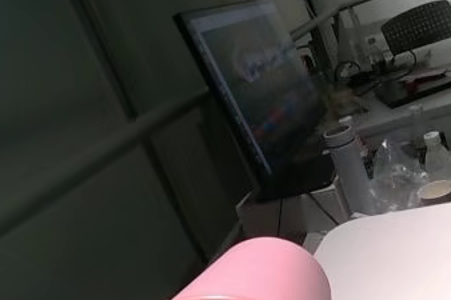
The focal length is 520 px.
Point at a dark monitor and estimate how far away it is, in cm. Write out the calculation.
Pixel: (243, 48)
Endpoints: (222, 7), (297, 152)
Size in pixels = √((297 - 222)² + (152 - 7)²) = 163 px
Real size ≈ 36.9 cm
Depth = focal length · real size / size in pixels = 520 · 36.9 / 163 = 117.7 cm
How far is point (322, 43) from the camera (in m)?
3.018
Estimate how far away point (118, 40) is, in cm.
134.7
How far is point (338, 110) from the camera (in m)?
1.707
